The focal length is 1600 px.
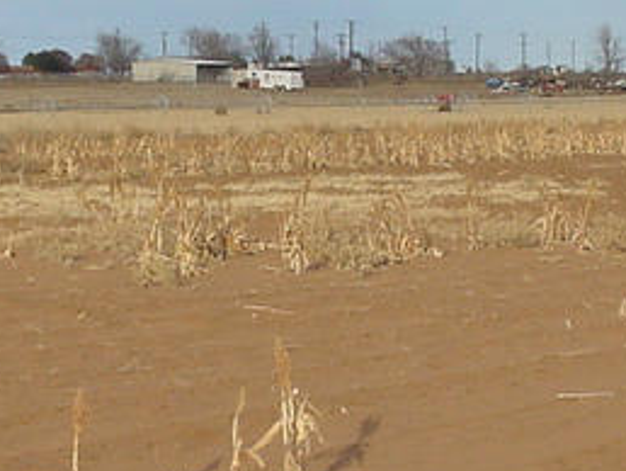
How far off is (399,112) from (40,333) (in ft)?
184

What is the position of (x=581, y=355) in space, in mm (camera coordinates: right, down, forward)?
(1542, 690, 9284)

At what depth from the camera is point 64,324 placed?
1070cm

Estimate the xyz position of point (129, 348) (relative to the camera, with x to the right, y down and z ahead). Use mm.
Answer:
(-1116, 686, 9747)

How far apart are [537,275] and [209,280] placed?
264cm

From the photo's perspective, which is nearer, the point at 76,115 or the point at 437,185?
the point at 437,185

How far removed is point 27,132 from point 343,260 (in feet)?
106

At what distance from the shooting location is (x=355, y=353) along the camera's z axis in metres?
9.54

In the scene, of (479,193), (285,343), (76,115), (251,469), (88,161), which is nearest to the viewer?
(251,469)

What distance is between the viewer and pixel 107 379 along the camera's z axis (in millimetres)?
8803

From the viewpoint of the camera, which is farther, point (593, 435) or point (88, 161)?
point (88, 161)

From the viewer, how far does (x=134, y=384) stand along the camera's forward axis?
342 inches

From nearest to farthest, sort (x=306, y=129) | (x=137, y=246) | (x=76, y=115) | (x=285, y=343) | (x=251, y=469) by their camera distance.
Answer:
(x=251, y=469) → (x=285, y=343) → (x=137, y=246) → (x=306, y=129) → (x=76, y=115)

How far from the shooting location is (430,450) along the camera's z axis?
7.29 m

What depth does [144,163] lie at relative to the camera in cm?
2948

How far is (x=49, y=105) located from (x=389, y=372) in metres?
65.2

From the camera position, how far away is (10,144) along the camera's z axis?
3834 cm

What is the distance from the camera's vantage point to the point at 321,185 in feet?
80.7

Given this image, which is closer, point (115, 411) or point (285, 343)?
point (115, 411)

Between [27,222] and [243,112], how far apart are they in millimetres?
48087

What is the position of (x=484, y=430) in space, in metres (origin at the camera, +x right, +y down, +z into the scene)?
(0.81, 0.92, 7.60)

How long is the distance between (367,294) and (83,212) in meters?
8.00

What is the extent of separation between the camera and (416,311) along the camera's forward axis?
11064 millimetres
